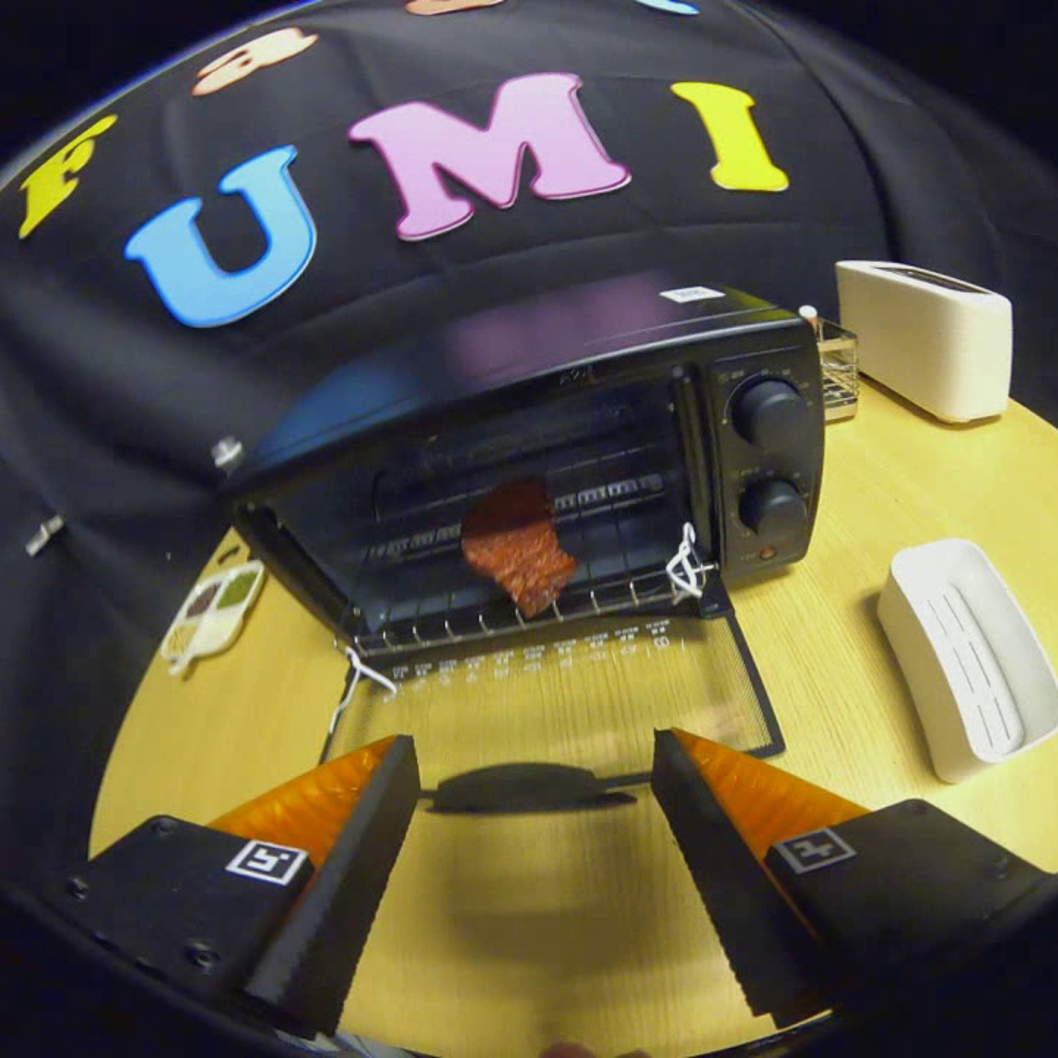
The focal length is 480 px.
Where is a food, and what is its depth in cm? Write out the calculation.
Location: (517, 547)
Edges: (475, 572), (556, 531)
Span in pixels = sqrt((556 - 475)^2 + (572 - 531)^2) = 91 px
Real span: about 5.2 cm
Depth = focal length * real span / span in pixels = 480 * 5.2 / 91 = 27.4 cm
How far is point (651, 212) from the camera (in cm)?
52.1
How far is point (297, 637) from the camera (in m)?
0.43
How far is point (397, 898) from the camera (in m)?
0.20
